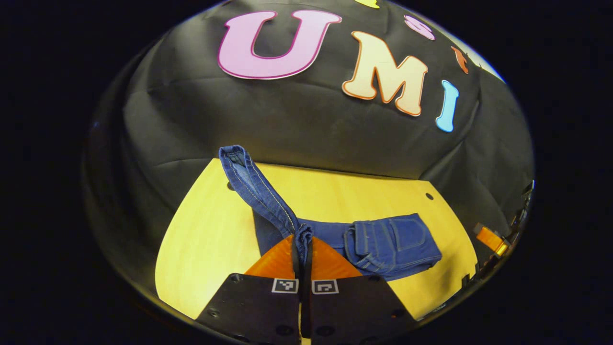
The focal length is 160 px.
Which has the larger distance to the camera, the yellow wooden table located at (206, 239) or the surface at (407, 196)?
The surface at (407, 196).

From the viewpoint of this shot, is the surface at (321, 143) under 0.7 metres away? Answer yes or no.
Yes.

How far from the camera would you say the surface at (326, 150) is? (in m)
Approx. 0.505 metres.

